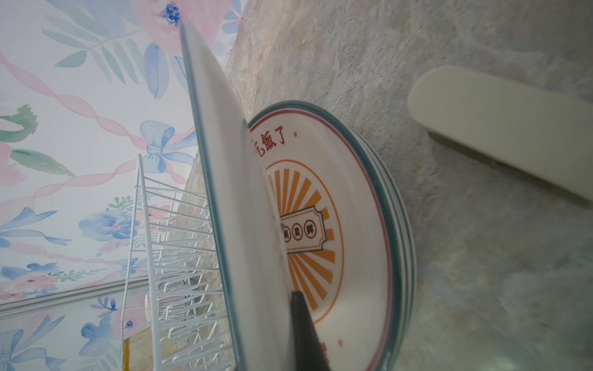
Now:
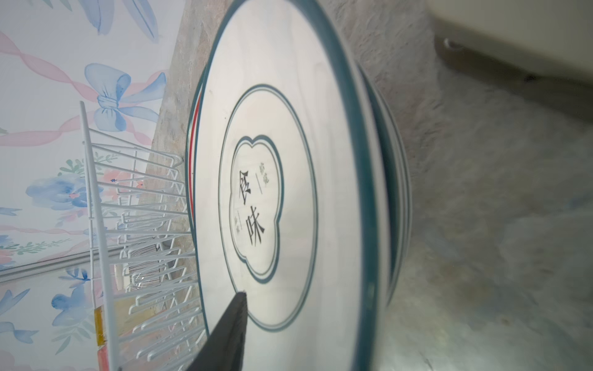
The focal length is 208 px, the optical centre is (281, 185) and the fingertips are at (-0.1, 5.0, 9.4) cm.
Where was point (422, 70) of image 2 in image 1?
[420, 143]
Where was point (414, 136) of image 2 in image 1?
[417, 195]
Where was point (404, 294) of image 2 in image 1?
[419, 341]
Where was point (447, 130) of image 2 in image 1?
[444, 193]
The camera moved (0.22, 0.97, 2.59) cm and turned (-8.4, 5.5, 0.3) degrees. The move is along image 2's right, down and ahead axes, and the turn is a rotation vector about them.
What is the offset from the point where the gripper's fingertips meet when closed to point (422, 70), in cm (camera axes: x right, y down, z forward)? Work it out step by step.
In image 1: (420, 143)
Lens distortion: small
Without the rotation = (420, 143) rotated by (8.4, -5.5, -0.3) degrees = (397, 113)
Parallax in y = 113 − 70 = 43 px
Pixels from centre = 113 − 185 = -72 px
Depth = (focal length × move down − pixels from centre × move ahead) ÷ parallax = (208 × 0.97 − (-72) × 2.59) ÷ 43 = (201.76 − (-186.48)) ÷ 43 = 388.24 ÷ 43 = 9.0 cm
Right of the camera ≈ 6.2 cm
Down from the camera ≈ -4.7 cm
Offset = (right, down, depth) − fingertips = (6.2, -4.7, 9.0) − (-0.1, 5.0, 9.4) = (6.3, -9.7, -0.4) cm
Between the fingers? no
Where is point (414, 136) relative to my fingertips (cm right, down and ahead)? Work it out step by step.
In image 1: (417, 195)
Lens distortion: small, but non-square pixels can throw off triangulation
Depth ≈ 10.2 cm
Right of the camera = (x − centre x) × depth ÷ focal length = (414 − 281) × 10.2 ÷ 208 = 6.5 cm
Down from the camera = (y − centre y) × depth ÷ focal length = (136 − 185) × 10.2 ÷ 208 = -2.4 cm
Offset = (right, down, depth) − fingertips = (6.5, -2.4, 10.2) − (-0.1, 5.0, 9.4) = (6.6, -7.4, 0.8) cm
Between the fingers? no
